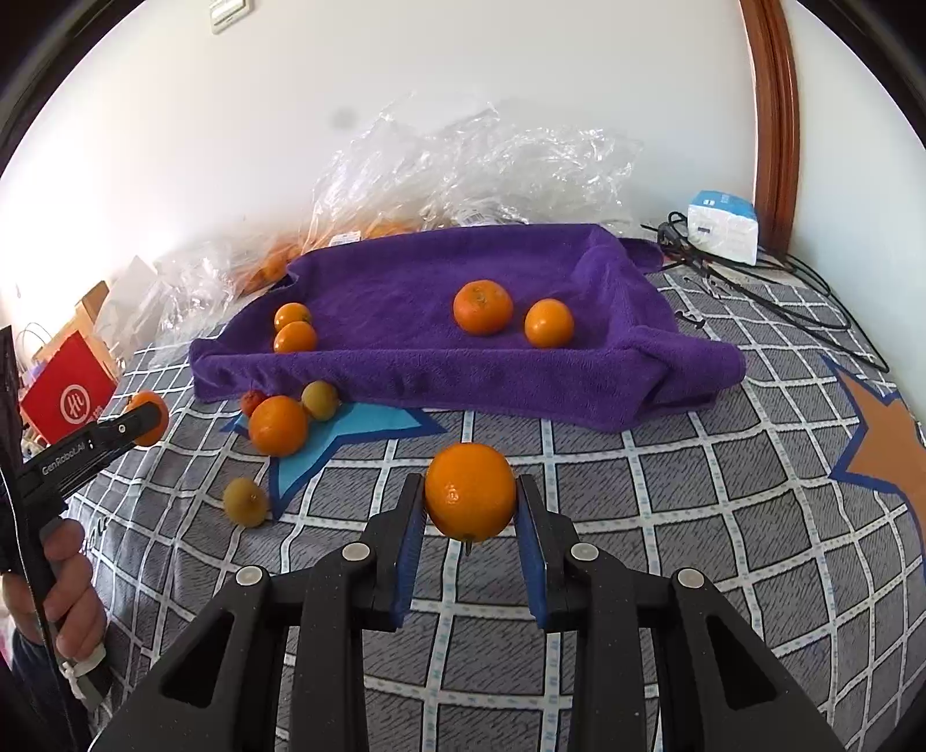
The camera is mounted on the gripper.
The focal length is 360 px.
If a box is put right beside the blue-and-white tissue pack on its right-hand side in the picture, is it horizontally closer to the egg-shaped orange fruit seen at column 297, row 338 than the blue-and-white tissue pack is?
no
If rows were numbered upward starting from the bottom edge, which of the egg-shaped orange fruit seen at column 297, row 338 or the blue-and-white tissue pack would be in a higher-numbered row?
the blue-and-white tissue pack
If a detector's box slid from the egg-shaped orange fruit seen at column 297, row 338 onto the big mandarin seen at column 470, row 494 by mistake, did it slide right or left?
right
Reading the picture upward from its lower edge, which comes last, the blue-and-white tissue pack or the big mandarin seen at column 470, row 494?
the blue-and-white tissue pack
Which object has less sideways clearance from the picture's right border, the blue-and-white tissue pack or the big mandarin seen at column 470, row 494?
the blue-and-white tissue pack
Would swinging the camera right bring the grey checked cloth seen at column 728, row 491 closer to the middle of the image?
yes
